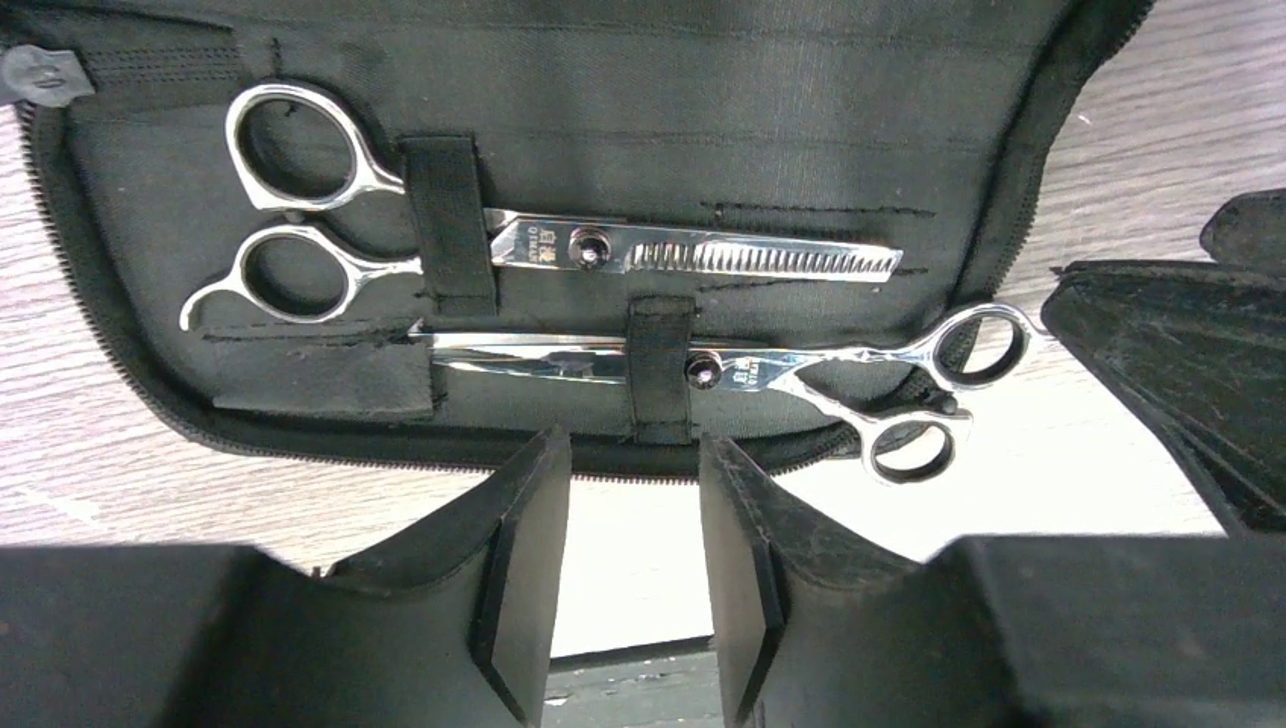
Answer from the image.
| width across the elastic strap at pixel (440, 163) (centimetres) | 1.5 |
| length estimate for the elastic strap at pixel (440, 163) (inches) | 1.6 |
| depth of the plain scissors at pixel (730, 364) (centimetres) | 16.6 |
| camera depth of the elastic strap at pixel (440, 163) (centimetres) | 14.1 |
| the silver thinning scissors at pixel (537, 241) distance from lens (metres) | 0.147 |
